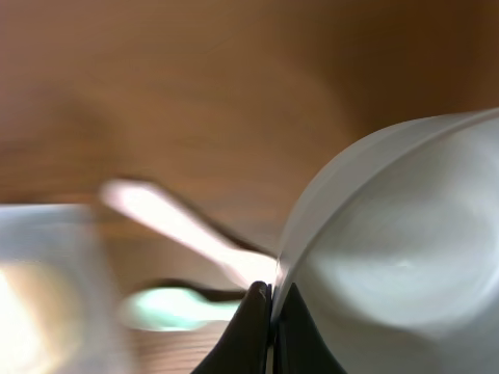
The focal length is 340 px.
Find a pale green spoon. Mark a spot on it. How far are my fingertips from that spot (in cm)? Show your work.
Where the fingertips would meet: pixel (269, 309), depth ≈ 9.5 cm
Pale green spoon: pixel (165, 308), depth ≈ 26.6 cm
Forward = object depth − fingertip depth = 26.6 − 9.5 = 17.1 cm
Right of the fingertips ≈ -8.2 cm
Down from the fingertips ≈ 6.2 cm
Straight-line distance = √(forward² + right² + down²) = √(17.1² + (-8.2)² + 6.2²) = 20.0 cm
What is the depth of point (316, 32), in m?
0.246
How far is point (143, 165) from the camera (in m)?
0.273
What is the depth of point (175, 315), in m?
0.262
